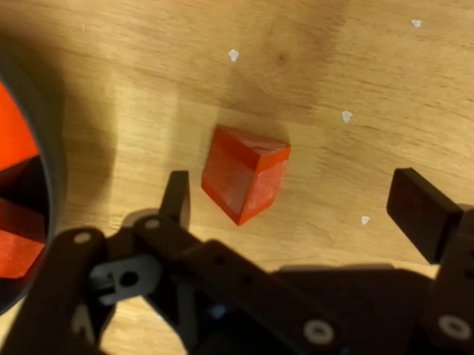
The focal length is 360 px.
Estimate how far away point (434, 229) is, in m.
0.130
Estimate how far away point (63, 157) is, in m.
0.192
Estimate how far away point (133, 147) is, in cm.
22.0
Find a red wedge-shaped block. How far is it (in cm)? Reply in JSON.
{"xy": [245, 175], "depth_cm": 18.8}
